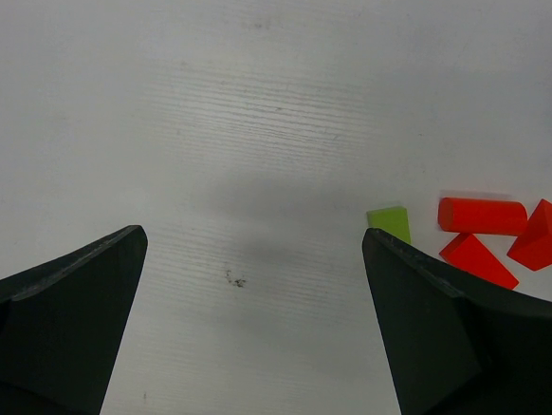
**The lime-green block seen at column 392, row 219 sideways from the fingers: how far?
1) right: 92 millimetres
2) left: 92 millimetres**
1

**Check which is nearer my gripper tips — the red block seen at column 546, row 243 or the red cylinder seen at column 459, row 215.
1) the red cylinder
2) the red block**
1

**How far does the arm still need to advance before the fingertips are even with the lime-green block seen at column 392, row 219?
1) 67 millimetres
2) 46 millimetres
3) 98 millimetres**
1

